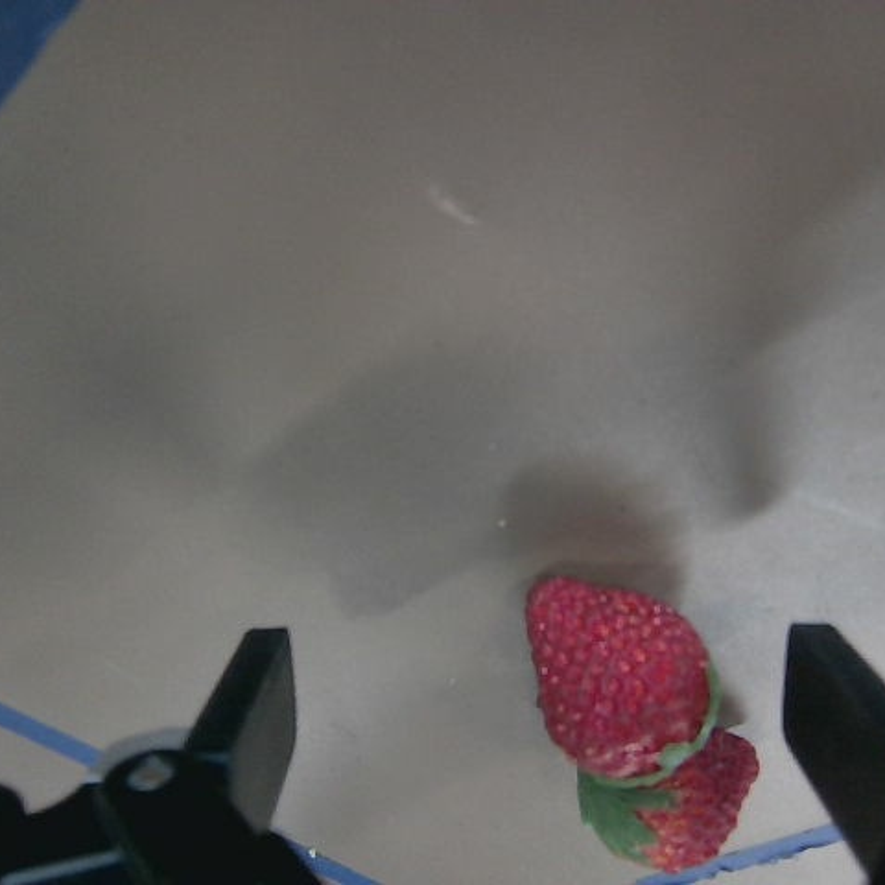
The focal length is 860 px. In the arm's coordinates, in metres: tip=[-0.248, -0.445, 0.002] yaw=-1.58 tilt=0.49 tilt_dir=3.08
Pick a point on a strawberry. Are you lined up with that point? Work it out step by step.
Strawberry: pixel (625, 681)
Where the gripper would land: (536, 648)
Offset right in the image ~ 0.014 m
Offset up in the image ~ 0.010 m (measured in the arm's xy plane; from this camera angle, the point appears below the landing spot)
Image right, in the arm's axes = (cos(yaw), sin(yaw)) = (cos(-1.58), sin(-1.58)) = (-0.009, -1.000)
Image up, in the arm's axes = (-sin(yaw), cos(yaw)) = (1.000, -0.009)
Move = offset right * image right + offset up * image up = 0.014 * (-0.009, -1.000) + 0.010 * (1.000, -0.009) = (0.010, -0.014) m
Goal = tip + move = (-0.248, -0.445) + (0.010, -0.014) = (-0.238, -0.459) m
Length of the move = sqrt(0.010**2 + (-0.014)**2) = 0.017 m
Lined up (within 0.02 m)? 0.017 < 0.02, so yes
